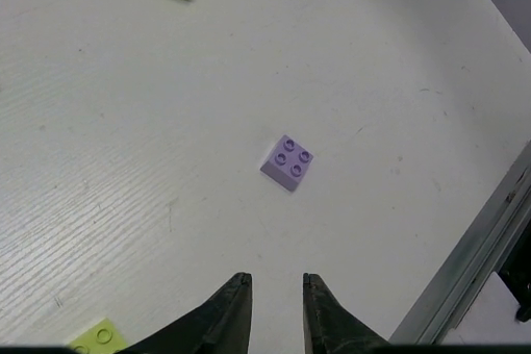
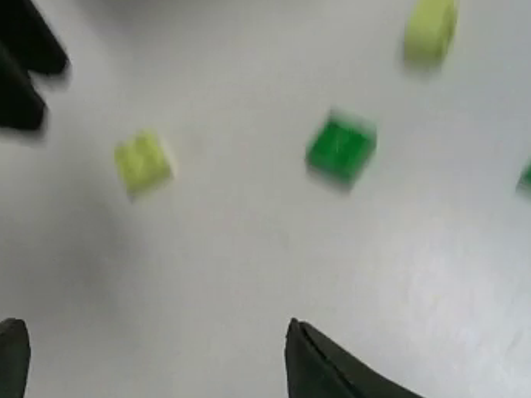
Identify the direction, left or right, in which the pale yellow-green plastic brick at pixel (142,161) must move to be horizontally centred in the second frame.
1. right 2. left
1
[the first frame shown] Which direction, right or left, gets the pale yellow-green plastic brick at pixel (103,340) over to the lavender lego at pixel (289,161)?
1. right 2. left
1
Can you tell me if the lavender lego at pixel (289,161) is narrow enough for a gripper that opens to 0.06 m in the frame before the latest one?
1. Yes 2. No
1
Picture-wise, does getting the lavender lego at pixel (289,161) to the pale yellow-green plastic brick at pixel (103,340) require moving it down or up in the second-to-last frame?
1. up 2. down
2
